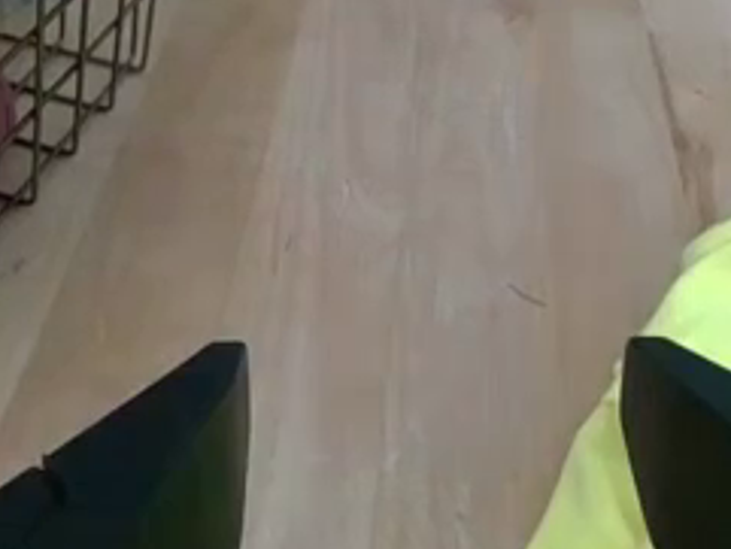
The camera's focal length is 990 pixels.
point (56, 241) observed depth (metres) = 0.28
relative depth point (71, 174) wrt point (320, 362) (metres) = 0.04
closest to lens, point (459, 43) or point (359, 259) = point (359, 259)
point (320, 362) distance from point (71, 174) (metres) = 0.10
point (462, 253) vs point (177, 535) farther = point (462, 253)
